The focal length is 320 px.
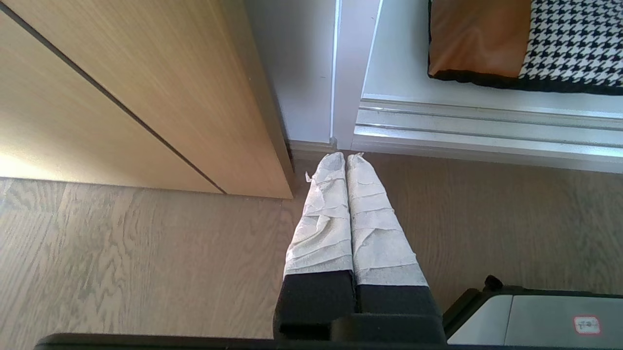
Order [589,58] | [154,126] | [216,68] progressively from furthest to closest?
[589,58] → [154,126] → [216,68]

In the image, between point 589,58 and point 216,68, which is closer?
point 216,68

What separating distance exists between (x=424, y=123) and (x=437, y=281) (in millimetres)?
338

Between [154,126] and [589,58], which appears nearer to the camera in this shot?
[154,126]

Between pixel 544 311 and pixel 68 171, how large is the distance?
2.765 ft

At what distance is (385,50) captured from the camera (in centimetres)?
74.3

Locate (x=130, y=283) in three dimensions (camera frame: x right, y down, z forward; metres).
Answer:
(-0.381, 0.221, 0.660)

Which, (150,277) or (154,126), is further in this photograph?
(150,277)

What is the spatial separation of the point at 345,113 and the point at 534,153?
440mm

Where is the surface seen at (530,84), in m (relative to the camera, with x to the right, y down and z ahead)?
(0.440, -0.188, 0.638)

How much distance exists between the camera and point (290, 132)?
0.65m

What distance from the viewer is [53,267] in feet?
2.21

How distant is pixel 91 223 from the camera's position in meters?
0.70

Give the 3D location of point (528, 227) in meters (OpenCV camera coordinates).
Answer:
(0.472, 0.109, 0.689)

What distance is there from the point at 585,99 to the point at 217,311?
0.90 m

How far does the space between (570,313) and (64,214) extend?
3.096 feet

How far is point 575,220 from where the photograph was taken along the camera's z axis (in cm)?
69.1

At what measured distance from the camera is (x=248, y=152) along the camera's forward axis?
1.457 ft

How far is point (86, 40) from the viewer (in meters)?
0.24

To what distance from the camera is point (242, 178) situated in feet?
1.88

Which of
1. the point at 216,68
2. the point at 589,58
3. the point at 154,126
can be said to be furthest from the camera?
the point at 589,58

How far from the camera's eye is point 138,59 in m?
0.26

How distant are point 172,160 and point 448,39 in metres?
0.56
